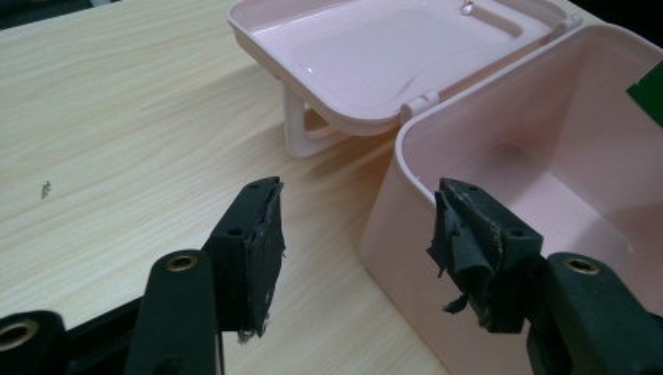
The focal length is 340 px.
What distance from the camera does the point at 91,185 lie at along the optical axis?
267mm

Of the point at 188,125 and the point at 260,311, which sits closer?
the point at 260,311

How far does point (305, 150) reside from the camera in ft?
0.953

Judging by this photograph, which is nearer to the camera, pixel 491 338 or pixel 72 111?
pixel 491 338

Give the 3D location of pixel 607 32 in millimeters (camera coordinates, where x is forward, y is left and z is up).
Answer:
(233, -191, 108)

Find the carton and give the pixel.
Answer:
(649,88)

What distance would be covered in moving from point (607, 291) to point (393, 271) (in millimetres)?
157

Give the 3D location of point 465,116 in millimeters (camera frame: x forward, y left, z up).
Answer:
(203, -80, 43)

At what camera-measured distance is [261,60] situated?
0.221 m

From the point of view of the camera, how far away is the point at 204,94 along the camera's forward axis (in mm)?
329

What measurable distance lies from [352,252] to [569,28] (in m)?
0.216

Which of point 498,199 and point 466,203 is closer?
point 466,203

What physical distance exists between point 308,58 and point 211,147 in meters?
0.121

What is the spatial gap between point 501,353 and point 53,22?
1.635ft

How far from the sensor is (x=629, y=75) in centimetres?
23.7

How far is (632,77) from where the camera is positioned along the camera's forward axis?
9.29 inches

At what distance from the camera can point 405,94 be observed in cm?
20.5

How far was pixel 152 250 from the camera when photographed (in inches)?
9.62
